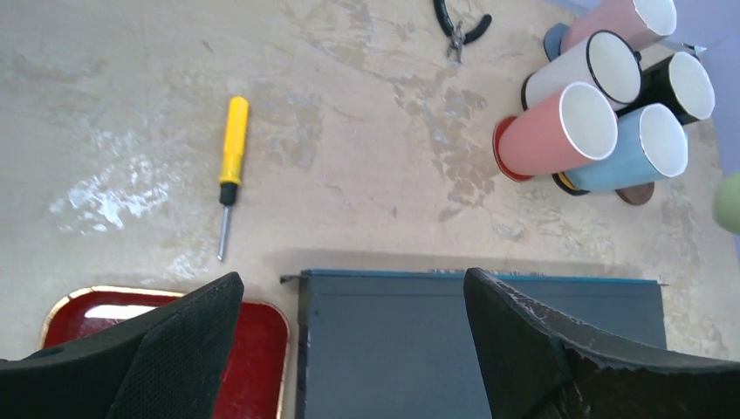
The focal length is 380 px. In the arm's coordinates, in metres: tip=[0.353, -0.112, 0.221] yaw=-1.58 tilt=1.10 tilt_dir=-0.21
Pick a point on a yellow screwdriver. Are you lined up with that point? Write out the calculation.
Yellow screwdriver: at (235, 139)
Spot straight below the gripper: (280, 290)
Gap right in the image ≈ -0.049 m
Gap up in the image ≈ 0.129 m
Image right, in the arm's axes = (cos(yaw), sin(yaw)) = (cos(-1.58), sin(-1.58)) = (-0.009, -1.000)
Image up, in the arm's axes = (-sin(yaw), cos(yaw)) = (1.000, -0.009)
Move = gap right * image right + gap up * image up = -0.049 * (-0.009, -1.000) + 0.129 * (1.000, -0.009) = (0.129, 0.048) m
New position = tip + move = (0.353, -0.112) + (0.129, 0.048) = (0.482, -0.064) m
Length of the move = sqrt(0.129^2 + 0.048^2) = 0.138 m
Lined up (within 0.02 m)? 0.138 >= 0.02, so no
